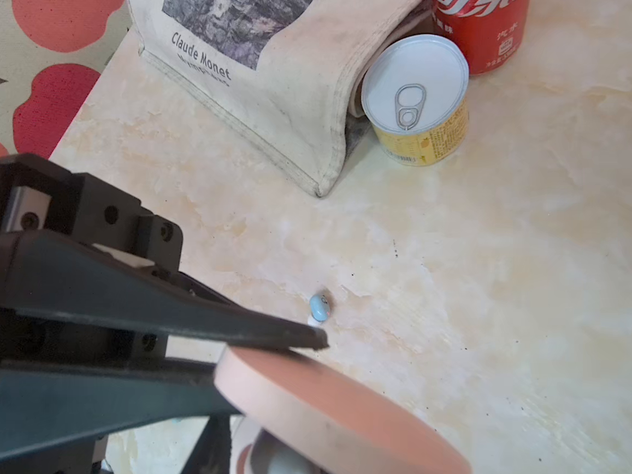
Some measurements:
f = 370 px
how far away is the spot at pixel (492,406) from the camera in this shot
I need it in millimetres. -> 276 mm.
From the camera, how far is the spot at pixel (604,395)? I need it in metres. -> It's about 0.259 m away.
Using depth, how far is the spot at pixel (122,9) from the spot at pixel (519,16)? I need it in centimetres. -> It comes to 58.3 cm.
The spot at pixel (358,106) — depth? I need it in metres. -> I'd say 0.306 m.
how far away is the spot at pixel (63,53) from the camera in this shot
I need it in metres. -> The depth is 0.525 m.
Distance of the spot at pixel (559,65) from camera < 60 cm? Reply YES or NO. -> YES
